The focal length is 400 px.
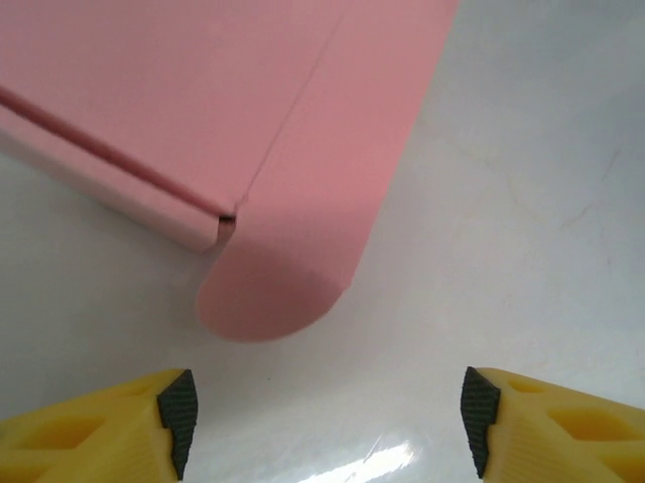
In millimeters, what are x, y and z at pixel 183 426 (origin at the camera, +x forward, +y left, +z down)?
(87, 31, 41)

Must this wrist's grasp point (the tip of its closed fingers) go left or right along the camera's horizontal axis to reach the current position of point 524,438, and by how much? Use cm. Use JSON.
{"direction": "right", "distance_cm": 3.3}

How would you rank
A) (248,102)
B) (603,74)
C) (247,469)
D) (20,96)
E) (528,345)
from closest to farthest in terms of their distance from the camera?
(20,96)
(248,102)
(247,469)
(528,345)
(603,74)

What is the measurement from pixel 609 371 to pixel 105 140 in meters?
0.27

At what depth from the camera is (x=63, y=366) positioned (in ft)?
0.39

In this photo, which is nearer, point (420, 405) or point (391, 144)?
point (391, 144)

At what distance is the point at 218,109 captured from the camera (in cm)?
10.9

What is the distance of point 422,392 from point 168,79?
0.493 feet

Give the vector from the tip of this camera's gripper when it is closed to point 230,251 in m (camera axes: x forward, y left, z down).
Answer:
(0.014, 0.027, -0.032)

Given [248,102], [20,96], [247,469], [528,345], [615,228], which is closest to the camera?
[20,96]

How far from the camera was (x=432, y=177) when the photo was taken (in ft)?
0.63

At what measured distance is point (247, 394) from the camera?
13.9cm

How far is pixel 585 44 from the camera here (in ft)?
0.88

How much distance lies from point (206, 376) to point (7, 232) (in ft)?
0.25

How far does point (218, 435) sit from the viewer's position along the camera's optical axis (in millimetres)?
133

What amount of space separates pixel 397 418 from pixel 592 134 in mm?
222

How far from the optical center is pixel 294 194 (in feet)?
0.38

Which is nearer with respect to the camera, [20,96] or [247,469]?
[20,96]

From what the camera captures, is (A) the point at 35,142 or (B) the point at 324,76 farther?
(B) the point at 324,76

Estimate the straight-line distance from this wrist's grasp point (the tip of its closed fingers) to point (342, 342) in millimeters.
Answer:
64

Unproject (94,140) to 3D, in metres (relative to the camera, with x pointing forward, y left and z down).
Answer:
(0.095, 0.055, -0.024)

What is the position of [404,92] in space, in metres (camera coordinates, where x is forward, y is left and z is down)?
(0.139, -0.029, -0.053)

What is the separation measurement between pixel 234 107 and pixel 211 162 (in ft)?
0.06

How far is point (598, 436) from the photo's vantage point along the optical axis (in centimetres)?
6.9

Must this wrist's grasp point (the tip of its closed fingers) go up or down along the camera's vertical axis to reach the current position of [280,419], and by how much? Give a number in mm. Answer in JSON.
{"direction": "down", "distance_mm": 29}

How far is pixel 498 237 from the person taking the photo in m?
0.20

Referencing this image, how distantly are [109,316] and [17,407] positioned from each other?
0.03 meters
